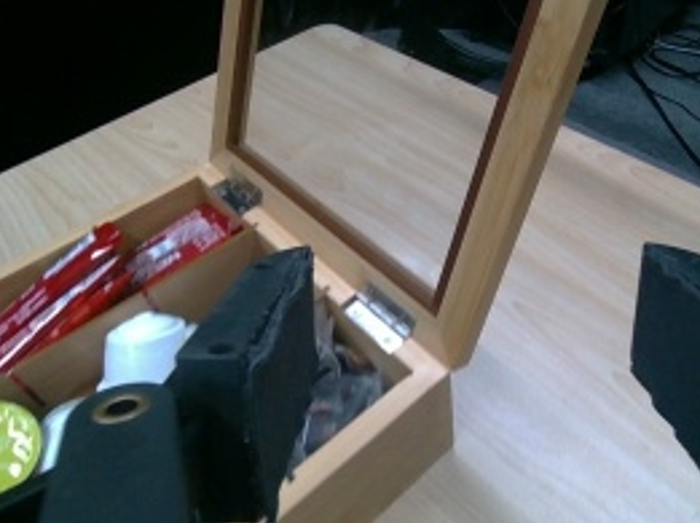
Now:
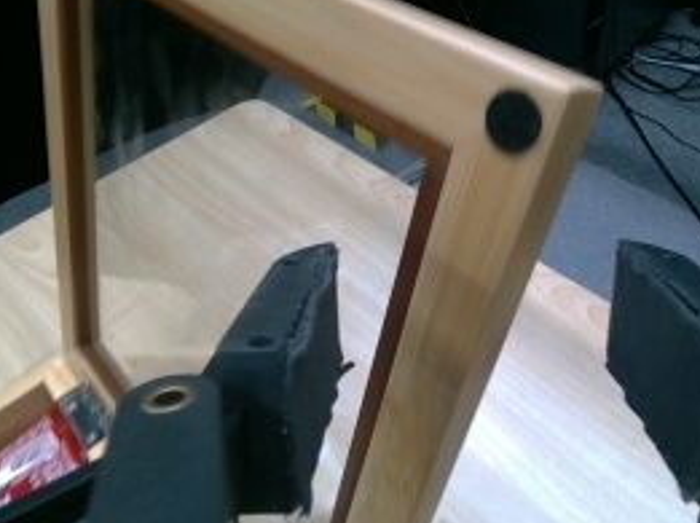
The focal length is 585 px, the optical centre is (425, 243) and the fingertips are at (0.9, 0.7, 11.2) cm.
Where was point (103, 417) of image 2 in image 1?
[251, 195]
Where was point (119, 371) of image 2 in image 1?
[266, 161]
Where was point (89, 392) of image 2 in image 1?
[237, 182]
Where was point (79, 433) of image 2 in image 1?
[229, 210]
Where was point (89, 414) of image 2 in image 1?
[237, 197]
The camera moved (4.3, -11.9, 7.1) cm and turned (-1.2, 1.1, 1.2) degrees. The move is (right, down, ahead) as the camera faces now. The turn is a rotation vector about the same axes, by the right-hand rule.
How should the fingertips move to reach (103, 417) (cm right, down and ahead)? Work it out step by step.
In image 1: (251, 195)
Lens distortion: small
Without the rotation = (251, 195) rotated by (1.2, -1.1, -1.2) degrees = (237, 186)
Shift in y = 186 − 417 = -231 px
Pixels from centre = 186 − 243 = -57 px
Depth = (focal length × move down − pixels from centre × move ahead) / shift = (585 × (-11.9) − (-57) × 7.1) / (-231) = (-6961.5 − (-404.7)) / (-231) = -6556.8 / (-231) = 28.4 cm
Right of the camera ≈ -15.8 cm
Down from the camera ≈ 8.5 cm
Offset = (right, down, depth) − fingertips = (-15.8, 8.5, 28.4) − (0.9, 0.7, 11.2) = (-16.7, 7.8, 17.2) cm
If I closed now, would that point be between the fingertips? no
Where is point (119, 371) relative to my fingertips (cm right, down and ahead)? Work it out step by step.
In image 1: (266, 161)
Lens distortion: small
Without the rotation = (266, 161) rotated by (1.2, -1.1, -1.2) degrees = (252, 151)
Shift in y = 151 − 371 = -220 px
Pixels from centre = 151 − 243 = -92 px
Depth = (focal length × move down − pixels from centre × move ahead) / shift = (585 × (-11.9) − (-92) × 7.1) / (-220) = (-6961.5 − (-653.2)) / (-220) = -6308.3 / (-220) = 28.7 cm
Right of the camera = (x − centre x) × depth / focal length = (119 − 425) × 28.7 / 585 = -15.0 cm
Down from the camera = (y − centre y) × depth / focal length = (371 − 243) × 28.7 / 585 = 6.3 cm
Offset = (right, down, depth) − fingertips = (-15.0, 6.3, 28.7) − (0.9, 0.7, 11.2) = (-15.9, 5.6, 17.5) cm
If I closed now, would that point be between the fingertips? no
